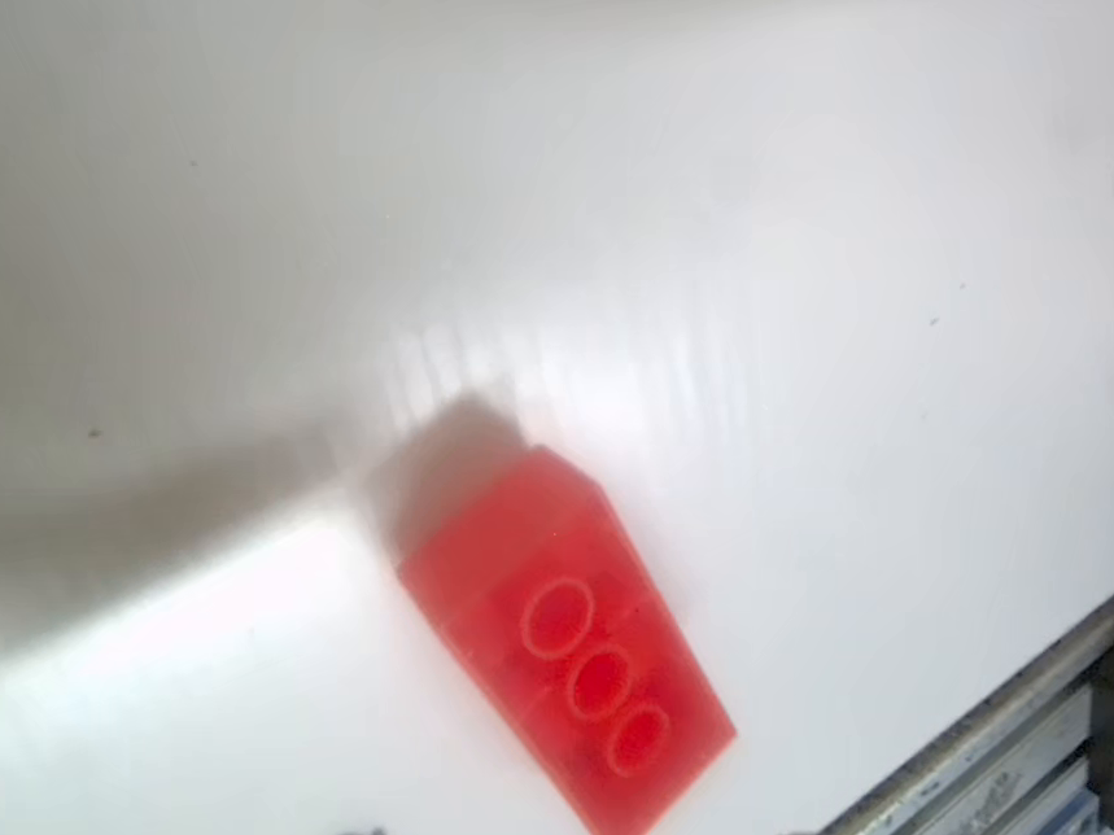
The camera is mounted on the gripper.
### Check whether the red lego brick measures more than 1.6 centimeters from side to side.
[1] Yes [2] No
[1]

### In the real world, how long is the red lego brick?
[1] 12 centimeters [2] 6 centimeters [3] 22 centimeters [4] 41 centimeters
[2]

